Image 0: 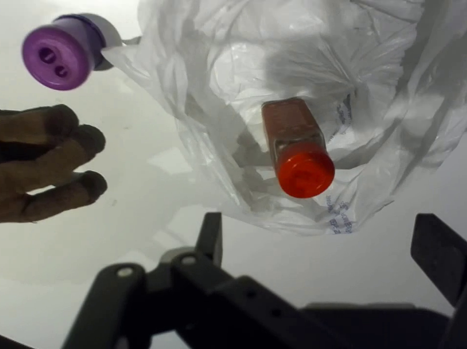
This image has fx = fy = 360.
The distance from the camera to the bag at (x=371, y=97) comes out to 33.9 cm.
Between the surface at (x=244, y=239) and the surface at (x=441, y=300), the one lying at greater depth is the surface at (x=441, y=300).
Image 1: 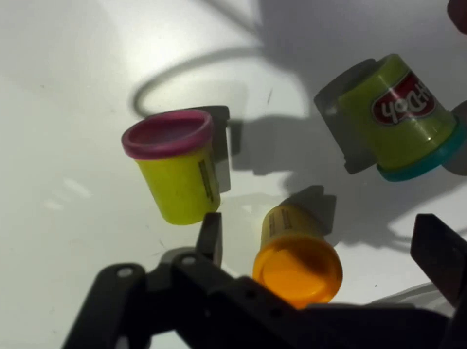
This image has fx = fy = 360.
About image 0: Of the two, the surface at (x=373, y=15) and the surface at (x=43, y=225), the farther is the surface at (x=43, y=225).
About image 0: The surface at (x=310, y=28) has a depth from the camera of 30.4 cm.
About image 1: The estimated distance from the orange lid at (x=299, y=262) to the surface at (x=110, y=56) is 16.0 cm.
